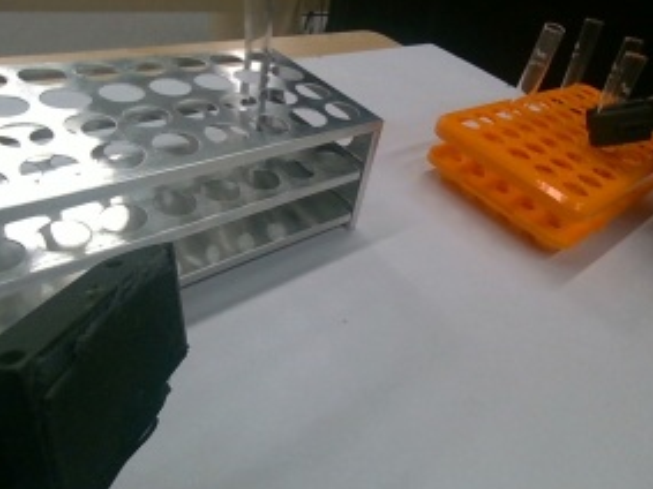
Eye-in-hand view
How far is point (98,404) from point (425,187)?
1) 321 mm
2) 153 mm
1)
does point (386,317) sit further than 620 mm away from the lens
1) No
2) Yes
1)
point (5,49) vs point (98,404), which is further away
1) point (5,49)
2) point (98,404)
1)
